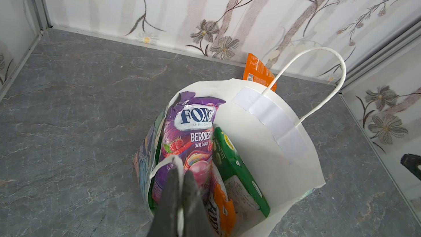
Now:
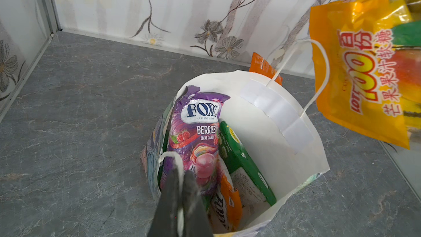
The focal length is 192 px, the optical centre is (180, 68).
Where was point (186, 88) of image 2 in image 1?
[180, 95]
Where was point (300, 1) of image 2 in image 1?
[297, 3]
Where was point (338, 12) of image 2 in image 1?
moved
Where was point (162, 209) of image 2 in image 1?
on the gripper
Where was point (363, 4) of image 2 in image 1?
moved
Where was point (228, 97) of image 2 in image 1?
[224, 101]
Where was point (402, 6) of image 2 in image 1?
moved
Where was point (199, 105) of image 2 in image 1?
[194, 110]
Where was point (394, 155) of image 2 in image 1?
[383, 157]
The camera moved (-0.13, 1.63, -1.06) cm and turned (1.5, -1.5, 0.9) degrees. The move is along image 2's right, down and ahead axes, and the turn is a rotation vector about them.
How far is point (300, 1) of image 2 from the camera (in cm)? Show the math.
In image 1: (297, 3)
Lens distortion: small, but non-square pixels can throw off triangulation
Estimated depth: about 60.8 cm
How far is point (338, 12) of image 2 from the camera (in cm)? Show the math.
In image 1: it moved, so can't triangulate
Estimated depth: about 16.7 cm
